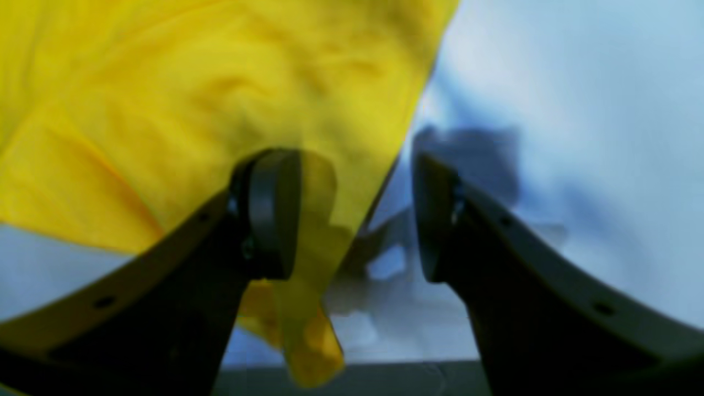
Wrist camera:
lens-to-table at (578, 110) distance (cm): 10.4
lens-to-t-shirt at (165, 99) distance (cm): 11.2
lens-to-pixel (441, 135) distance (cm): 11.5
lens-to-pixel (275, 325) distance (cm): 15.8
